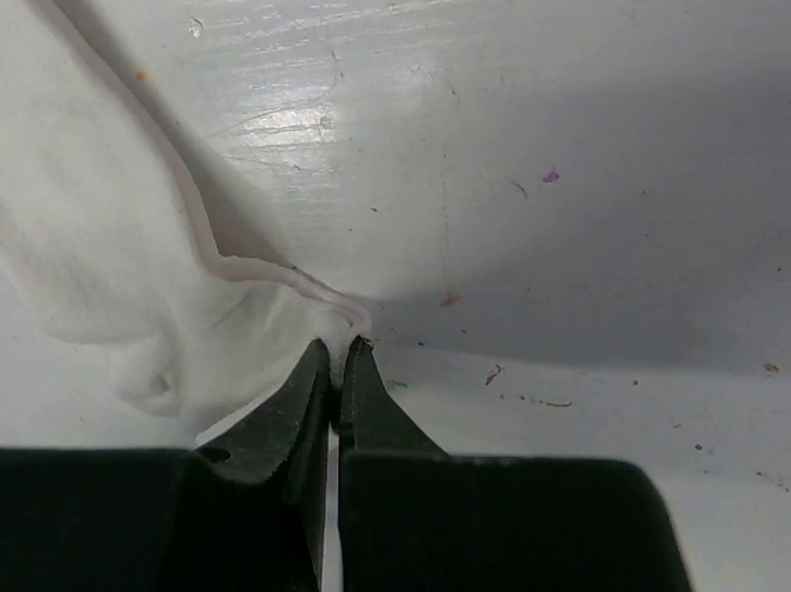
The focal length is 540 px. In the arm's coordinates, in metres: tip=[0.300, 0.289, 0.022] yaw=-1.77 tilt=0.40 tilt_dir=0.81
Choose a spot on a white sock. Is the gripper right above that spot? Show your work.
White sock: pixel (25, 129)
Going straight down, the gripper lands at: (352, 336)
Gap right in the picture ~ -0.094 m
Gap up in the picture ~ 0.050 m
Picture right, in the arm's axes = (cos(yaw), sin(yaw)) = (cos(-1.77), sin(-1.77)) = (-0.198, -0.980)
Picture up, in the arm's axes = (-sin(yaw), cos(yaw)) = (0.980, -0.198)
Move = gap right * picture right + gap up * picture up = -0.094 * (-0.198, -0.980) + 0.050 * (0.980, -0.198) = (0.068, 0.082) m
Target = tip + move = (0.300, 0.289) + (0.068, 0.082) = (0.368, 0.371) m
Length of the move = sqrt(0.068**2 + 0.082**2) = 0.107 m
Lined up (within 0.02 m)? 0.107 >= 0.02, so no
